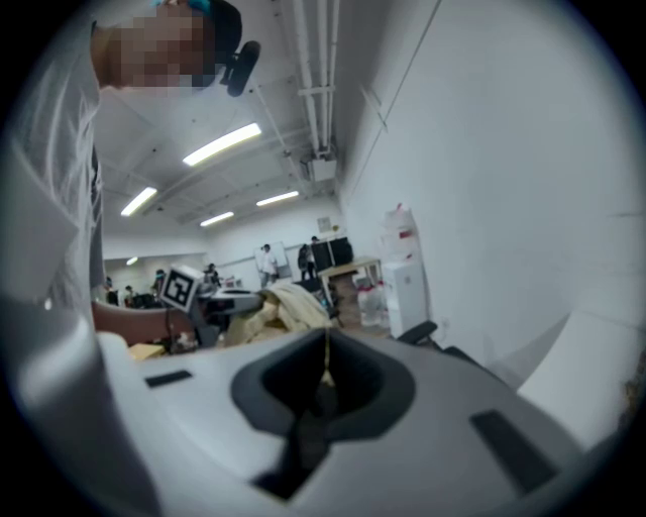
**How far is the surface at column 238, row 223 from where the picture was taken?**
Roughly 5.36 m from the viewpoint.

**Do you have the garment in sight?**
yes

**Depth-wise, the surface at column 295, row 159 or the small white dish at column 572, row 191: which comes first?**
I don't see a small white dish.

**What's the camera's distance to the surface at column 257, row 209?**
Around 5.27 m.

